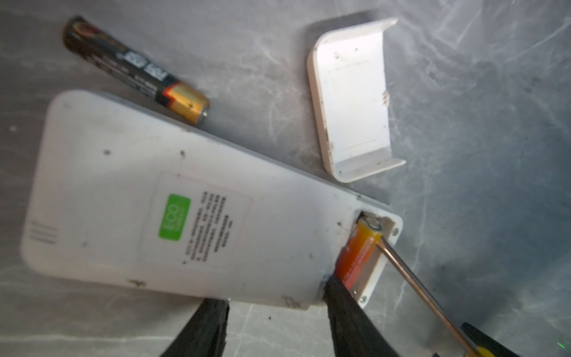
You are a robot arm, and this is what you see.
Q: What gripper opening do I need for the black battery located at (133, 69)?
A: 11 millimeters.
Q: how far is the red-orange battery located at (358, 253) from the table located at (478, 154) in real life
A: 93 millimeters.
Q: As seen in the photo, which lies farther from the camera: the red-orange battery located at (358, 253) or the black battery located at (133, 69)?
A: The red-orange battery.
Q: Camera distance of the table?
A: 115 millimeters.
